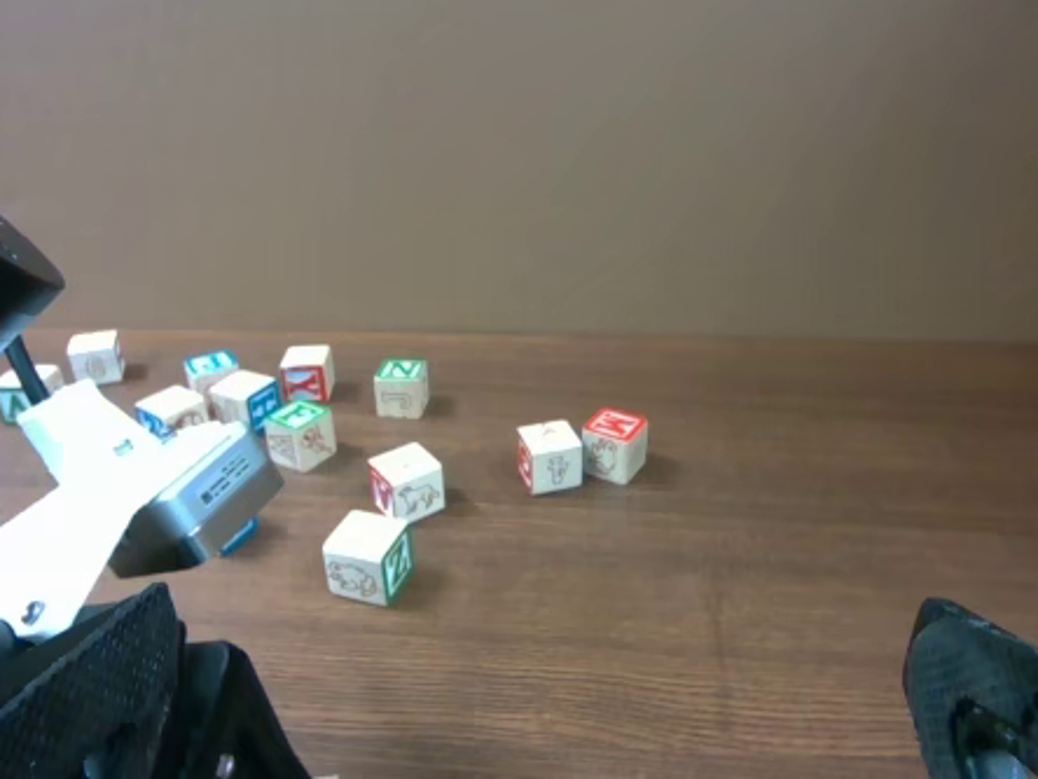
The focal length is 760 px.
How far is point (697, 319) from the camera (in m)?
0.628
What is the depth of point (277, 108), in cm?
56.6
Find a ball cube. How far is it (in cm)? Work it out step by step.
Location: (613, 436)
Edges: (614, 410), (614, 483)
Size in pixels = 483 - 410 = 73 px
True size: about 4.2 cm
Depth = focal length * true size / size in pixels = 760 * 4.2 / 73 = 43.7 cm
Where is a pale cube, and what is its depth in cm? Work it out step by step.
Location: (298, 426)
Edges: (300, 403), (300, 471)
Size in pixels = 471 - 403 = 68 px
True size: about 4.0 cm
Depth = focal length * true size / size in pixels = 760 * 4.0 / 68 = 44.7 cm
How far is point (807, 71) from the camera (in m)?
0.540
